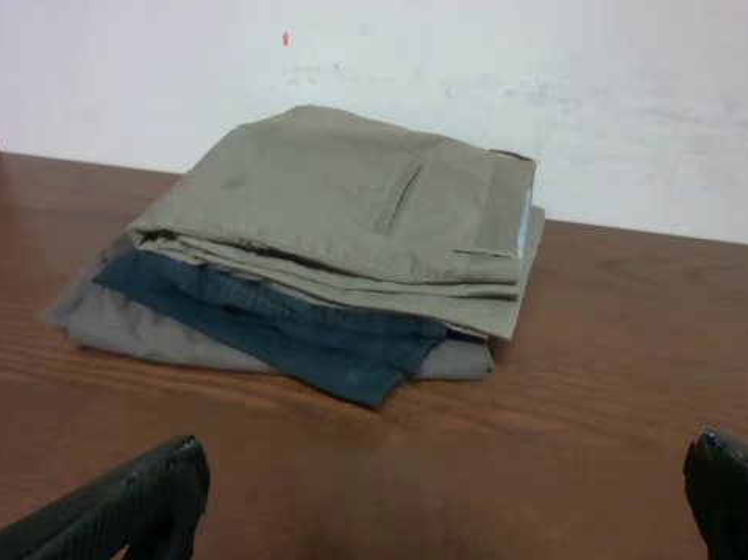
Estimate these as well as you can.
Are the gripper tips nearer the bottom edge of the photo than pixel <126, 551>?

No.

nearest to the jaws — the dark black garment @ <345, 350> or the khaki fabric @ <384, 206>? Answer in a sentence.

Relative to the fingertips, the closer of the dark black garment and the khaki fabric @ <384, 206> is the dark black garment.

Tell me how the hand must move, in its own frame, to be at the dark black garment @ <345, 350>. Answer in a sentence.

Shift 6.8 cm to the left, 11.7 cm down and 21.1 cm forward.

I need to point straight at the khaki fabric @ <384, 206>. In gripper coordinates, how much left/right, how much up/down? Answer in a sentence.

The gripper should go 5.3 cm to the left and 5.8 cm down.

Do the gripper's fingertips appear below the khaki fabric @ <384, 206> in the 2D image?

Yes.

